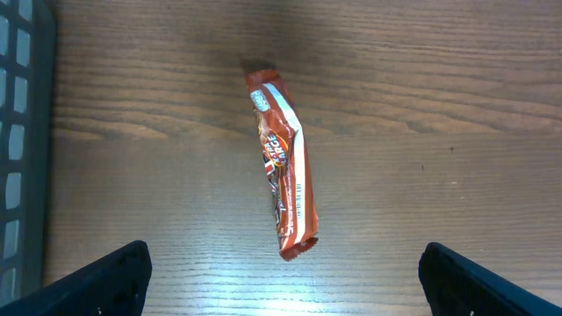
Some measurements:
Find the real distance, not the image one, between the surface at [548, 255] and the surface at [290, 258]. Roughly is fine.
around 284 mm
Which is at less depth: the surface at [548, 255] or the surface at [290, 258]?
the surface at [290, 258]
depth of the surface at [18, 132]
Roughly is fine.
around 211 mm
